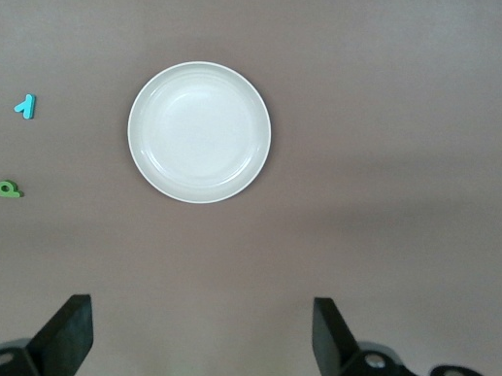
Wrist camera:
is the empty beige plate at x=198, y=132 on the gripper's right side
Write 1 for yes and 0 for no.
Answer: 0
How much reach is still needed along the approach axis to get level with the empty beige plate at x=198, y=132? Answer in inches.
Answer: Looks like 15.4 inches.
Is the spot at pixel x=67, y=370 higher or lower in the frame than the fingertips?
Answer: In the frame, the spot at pixel x=67, y=370 appears lower than the fingertips.
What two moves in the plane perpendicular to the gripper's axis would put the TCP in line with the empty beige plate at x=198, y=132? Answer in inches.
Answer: You'd move 1.3 inches to the left and 2.6 inches up.
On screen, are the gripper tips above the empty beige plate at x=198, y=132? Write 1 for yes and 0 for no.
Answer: 0.
